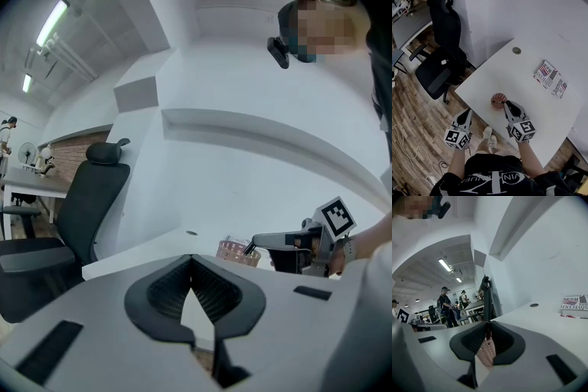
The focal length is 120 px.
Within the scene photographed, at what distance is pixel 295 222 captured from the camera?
0.604 m

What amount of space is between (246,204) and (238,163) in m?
0.260

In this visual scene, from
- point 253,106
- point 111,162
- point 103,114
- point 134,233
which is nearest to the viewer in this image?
point 111,162

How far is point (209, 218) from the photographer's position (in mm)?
698

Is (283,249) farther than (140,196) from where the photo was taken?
No

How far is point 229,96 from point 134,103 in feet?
2.197

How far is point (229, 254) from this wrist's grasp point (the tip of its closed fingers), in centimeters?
13.1

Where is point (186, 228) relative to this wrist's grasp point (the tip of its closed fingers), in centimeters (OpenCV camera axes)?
(-6.0, 14.4, 58.7)

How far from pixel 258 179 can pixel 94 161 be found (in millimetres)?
999

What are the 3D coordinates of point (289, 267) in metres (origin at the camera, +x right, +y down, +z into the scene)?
(0.178, 0.135, 0.166)

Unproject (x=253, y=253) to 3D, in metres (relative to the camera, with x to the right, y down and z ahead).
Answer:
(0.120, 0.118, 0.213)

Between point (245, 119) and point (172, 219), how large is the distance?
2.570 ft

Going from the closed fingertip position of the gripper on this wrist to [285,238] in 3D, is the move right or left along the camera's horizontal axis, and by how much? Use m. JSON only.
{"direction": "right", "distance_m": 0.150}

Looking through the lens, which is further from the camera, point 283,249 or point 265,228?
point 265,228

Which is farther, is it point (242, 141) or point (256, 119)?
point (242, 141)

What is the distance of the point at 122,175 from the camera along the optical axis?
18.29 inches

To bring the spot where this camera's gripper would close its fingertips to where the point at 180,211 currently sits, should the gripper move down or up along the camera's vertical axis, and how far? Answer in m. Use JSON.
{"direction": "down", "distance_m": 0.048}

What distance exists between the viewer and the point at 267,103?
53.9cm

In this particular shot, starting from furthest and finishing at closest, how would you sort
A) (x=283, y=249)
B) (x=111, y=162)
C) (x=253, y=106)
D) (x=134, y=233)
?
(x=134, y=233) > (x=253, y=106) > (x=111, y=162) > (x=283, y=249)

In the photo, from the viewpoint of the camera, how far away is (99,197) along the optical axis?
435 millimetres

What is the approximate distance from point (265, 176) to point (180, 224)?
62.0 cm

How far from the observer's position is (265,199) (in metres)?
0.649

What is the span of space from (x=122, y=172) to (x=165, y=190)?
1.080ft

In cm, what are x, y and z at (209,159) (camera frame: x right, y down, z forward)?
(9.3, -23.5, 72.7)

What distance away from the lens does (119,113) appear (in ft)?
2.350

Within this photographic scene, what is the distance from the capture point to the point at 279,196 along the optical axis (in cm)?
63.4

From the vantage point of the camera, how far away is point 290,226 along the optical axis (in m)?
0.608
